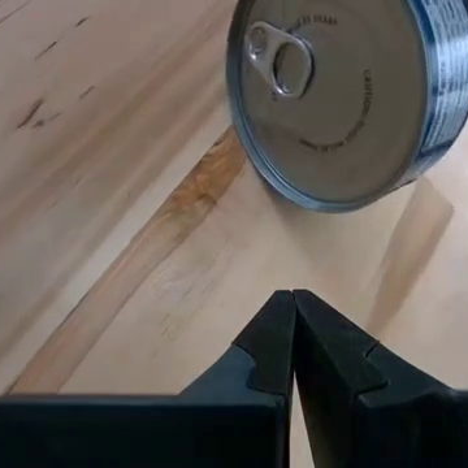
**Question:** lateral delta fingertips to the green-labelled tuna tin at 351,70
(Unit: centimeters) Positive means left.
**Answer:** -1.7

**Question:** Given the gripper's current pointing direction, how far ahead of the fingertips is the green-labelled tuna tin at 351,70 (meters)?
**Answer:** 0.034

